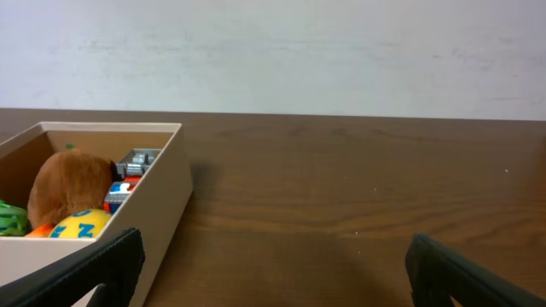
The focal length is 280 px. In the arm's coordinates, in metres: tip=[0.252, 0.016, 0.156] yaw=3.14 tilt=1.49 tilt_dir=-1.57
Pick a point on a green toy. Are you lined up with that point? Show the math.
Green toy: at (14, 221)
Spot straight below the gripper: below the image
Gap right in the image ≈ -0.245 m
Gap up in the image ≈ 0.124 m
Image right, in the arm's axes = (cos(yaw), sin(yaw)) = (cos(3.14), sin(3.14)) = (-1.000, 0.002)
Image up, in the arm's axes = (-sin(yaw), cos(yaw)) = (-0.002, -1.000)
Move = gap right × image right + gap up × image up = -0.245 × (-1.000, 0.002) + 0.124 × (-0.002, -1.000) = (0.245, -0.124) m
Goal = tip + move = (0.252, 0.016) + (0.245, -0.124) = (0.497, -0.108) m
Distance to move = √(0.245² + (-0.124)²) = 0.275 m
Lined up (within 0.02 m)? 0.275 ≥ 0.02, so no
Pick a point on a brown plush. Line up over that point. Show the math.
Brown plush: at (72, 182)
Spot straight below the gripper: below the image
Gap right in the image ≈ -0.203 m
Gap up in the image ≈ 0.158 m
Image right, in the arm's axes = (cos(yaw), sin(yaw)) = (cos(3.14), sin(3.14)) = (-1.000, 0.002)
Image up, in the arm's axes = (-sin(yaw), cos(yaw)) = (-0.002, -1.000)
Move = gap right × image right + gap up × image up = -0.203 × (-1.000, 0.002) + 0.158 × (-0.002, -1.000) = (0.203, -0.158) m
Goal = tip + move = (0.252, 0.016) + (0.203, -0.158) = (0.455, -0.142) m
Distance to move = √(0.203² + (-0.158)²) = 0.257 m
Already lined up (within 0.02 m)? 0.257 ≥ 0.02, so no
